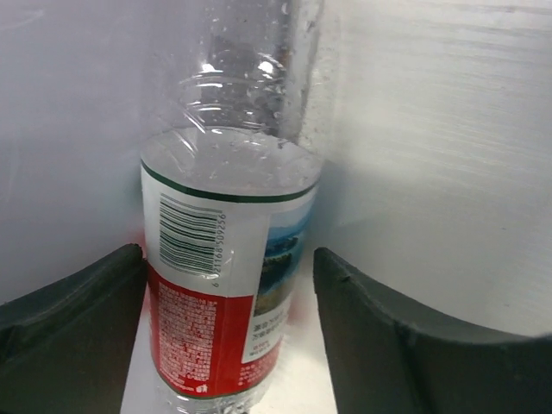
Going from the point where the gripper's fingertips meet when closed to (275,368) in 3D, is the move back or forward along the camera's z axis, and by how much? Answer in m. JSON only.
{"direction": "forward", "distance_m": 0.051}

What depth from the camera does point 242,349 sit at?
0.439ft

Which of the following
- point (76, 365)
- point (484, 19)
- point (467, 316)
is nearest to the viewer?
point (76, 365)

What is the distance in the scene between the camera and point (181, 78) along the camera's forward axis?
0.434 feet

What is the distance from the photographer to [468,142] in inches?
4.60

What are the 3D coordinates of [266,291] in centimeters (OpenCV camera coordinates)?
(-0.4, 2.8, 12.5)

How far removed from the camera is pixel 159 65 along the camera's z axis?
0.131 meters

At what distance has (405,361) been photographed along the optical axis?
0.067 metres

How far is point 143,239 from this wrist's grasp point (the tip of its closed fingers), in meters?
0.036

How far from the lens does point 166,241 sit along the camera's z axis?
11.2 centimetres

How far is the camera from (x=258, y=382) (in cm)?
15.2

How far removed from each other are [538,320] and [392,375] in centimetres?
7.6

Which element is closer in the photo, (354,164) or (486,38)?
(486,38)

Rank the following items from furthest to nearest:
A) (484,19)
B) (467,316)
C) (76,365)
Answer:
(467,316) → (484,19) → (76,365)

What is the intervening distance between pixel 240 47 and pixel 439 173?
0.080 meters

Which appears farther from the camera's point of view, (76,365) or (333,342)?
(333,342)

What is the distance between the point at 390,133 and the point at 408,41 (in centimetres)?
2.8

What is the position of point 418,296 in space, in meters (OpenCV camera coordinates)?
(0.052, 0.033, 0.141)

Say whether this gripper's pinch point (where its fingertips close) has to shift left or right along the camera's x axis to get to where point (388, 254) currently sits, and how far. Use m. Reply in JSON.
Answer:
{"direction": "right", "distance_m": 0.061}

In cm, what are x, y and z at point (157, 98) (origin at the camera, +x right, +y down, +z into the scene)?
(-4.4, -4.0, 13.4)

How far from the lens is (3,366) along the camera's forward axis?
0.058 meters

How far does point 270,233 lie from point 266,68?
0.062 meters

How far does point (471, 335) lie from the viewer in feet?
0.218

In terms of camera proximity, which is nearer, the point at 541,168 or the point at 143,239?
the point at 541,168

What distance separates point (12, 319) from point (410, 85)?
0.408 feet

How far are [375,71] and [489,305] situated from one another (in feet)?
0.280

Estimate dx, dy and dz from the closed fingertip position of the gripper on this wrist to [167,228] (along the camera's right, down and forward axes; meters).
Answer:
(-0.014, -0.012, -0.038)
